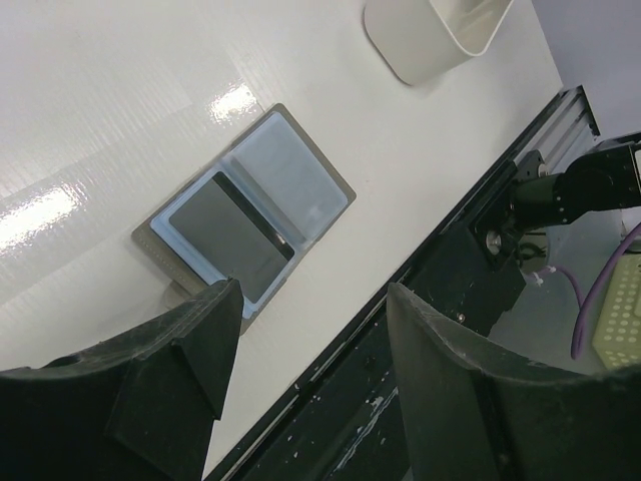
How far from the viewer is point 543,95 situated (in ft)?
1.917

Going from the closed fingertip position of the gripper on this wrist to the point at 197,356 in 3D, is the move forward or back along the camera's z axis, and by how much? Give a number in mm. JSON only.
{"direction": "back", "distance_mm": 48}

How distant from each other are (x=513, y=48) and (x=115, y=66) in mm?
518

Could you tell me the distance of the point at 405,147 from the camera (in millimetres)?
403

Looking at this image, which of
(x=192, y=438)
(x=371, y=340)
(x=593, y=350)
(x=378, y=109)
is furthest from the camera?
(x=593, y=350)

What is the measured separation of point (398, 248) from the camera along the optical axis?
1.269 feet

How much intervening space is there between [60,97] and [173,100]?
6.8cm

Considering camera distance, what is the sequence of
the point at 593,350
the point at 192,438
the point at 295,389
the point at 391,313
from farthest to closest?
the point at 593,350, the point at 295,389, the point at 391,313, the point at 192,438

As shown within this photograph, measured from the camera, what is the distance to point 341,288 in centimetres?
34.3

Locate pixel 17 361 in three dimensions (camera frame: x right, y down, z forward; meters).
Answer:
(-0.170, 0.065, 0.215)

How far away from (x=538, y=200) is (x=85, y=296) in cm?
45.7

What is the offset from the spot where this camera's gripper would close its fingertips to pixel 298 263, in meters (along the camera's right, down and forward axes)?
(-0.017, -0.001, 0.171)

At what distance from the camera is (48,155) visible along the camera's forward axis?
0.230m

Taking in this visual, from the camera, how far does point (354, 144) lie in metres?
0.364

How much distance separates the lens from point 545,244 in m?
0.544

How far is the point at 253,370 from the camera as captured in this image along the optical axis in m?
0.292

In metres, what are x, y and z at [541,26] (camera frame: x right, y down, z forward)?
(0.334, -0.336, 0.597)

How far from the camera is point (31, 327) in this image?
21.9cm

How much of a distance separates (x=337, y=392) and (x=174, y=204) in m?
0.202

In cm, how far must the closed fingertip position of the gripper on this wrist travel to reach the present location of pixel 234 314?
3.0

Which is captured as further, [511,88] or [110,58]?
[511,88]

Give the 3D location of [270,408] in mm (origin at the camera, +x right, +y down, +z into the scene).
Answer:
(-41, 125, 298)

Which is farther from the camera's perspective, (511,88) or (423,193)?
(511,88)

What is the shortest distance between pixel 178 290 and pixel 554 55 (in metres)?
0.699

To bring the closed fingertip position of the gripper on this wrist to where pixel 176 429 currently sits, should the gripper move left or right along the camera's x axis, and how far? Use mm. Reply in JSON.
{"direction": "left", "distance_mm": 29}

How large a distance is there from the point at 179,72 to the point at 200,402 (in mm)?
249

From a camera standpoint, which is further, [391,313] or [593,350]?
[593,350]
